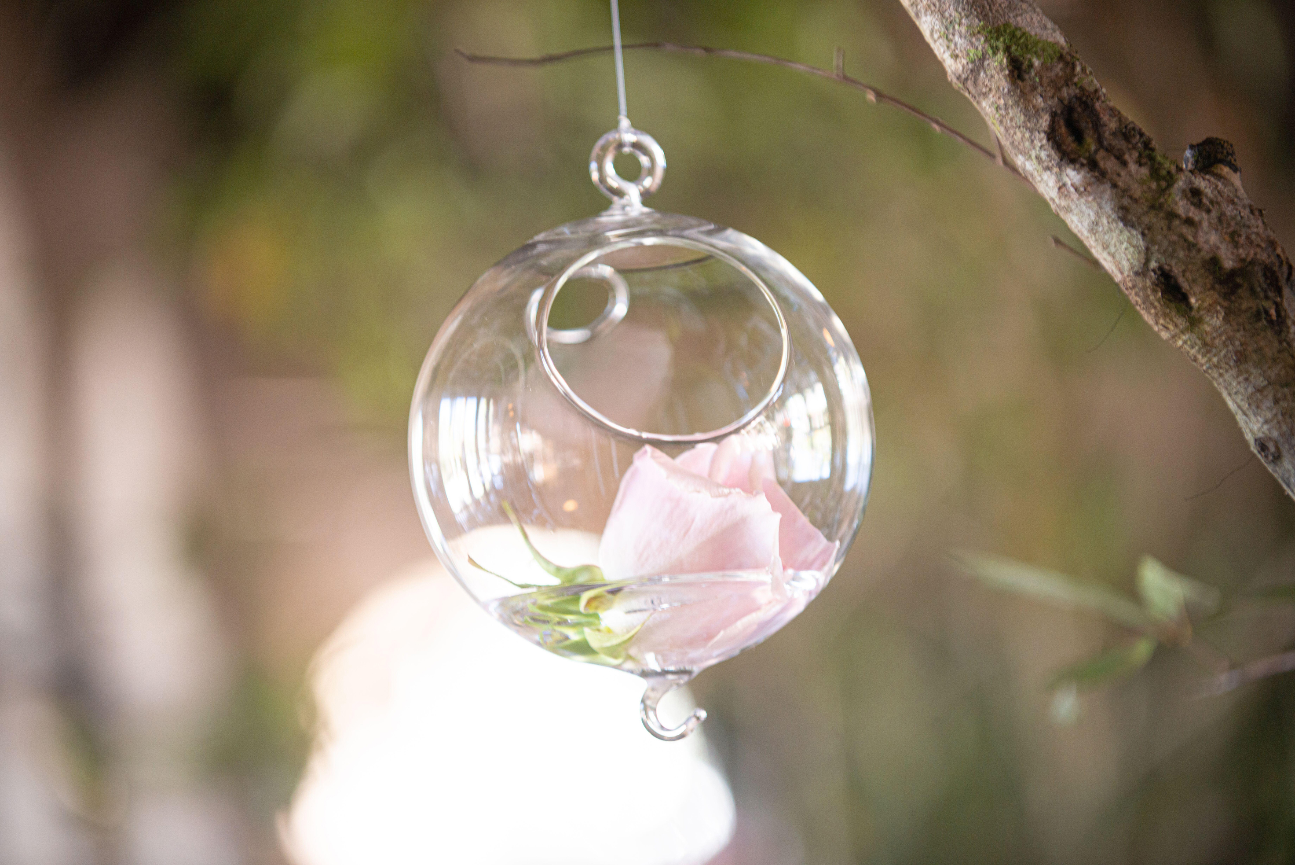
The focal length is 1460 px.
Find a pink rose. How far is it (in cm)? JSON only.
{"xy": [707, 517], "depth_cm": 29.1}
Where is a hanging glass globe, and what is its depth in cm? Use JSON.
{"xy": [642, 439], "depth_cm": 30.8}
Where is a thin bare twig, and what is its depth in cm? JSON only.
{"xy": [754, 57], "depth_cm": 34.3}
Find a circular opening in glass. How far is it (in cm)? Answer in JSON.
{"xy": [664, 341], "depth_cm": 33.8}
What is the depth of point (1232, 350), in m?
0.28
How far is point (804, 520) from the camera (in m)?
0.31
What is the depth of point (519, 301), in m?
0.32
